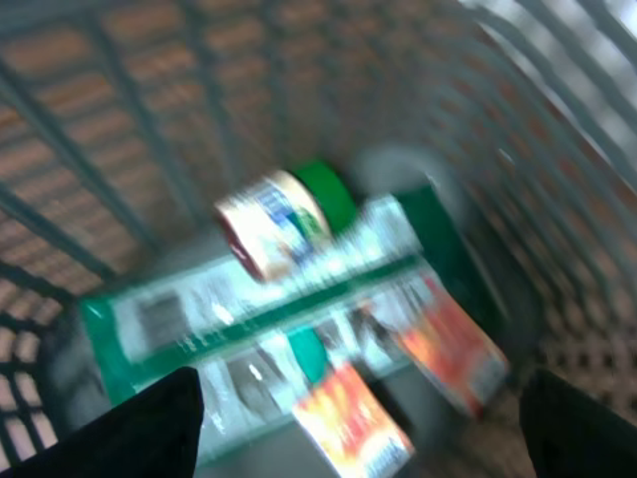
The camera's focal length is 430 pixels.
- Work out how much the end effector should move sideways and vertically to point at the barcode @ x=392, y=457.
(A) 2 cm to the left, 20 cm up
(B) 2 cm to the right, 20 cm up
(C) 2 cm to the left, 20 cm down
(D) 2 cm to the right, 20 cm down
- D
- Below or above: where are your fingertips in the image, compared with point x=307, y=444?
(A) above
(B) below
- A
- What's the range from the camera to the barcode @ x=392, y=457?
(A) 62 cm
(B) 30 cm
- B
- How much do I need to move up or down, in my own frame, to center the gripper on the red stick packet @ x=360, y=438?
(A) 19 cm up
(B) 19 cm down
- B
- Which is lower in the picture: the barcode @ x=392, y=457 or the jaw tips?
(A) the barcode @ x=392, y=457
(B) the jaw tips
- A
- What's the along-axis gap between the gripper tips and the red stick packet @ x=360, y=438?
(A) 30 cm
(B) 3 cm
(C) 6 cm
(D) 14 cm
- D
